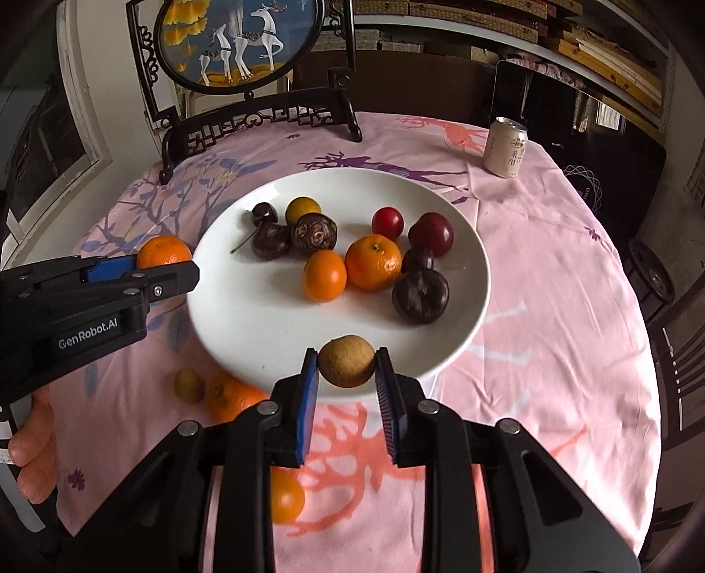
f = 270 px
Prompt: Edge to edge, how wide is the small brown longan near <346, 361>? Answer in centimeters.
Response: About 2.4 cm, judging by the image.

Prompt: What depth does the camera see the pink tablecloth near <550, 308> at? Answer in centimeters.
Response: Approximately 20.5 cm.

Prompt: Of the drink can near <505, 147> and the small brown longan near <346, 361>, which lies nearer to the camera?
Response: The small brown longan is nearer the lens.

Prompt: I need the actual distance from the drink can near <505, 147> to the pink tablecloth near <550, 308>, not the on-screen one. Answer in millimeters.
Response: I'd say 260 mm.

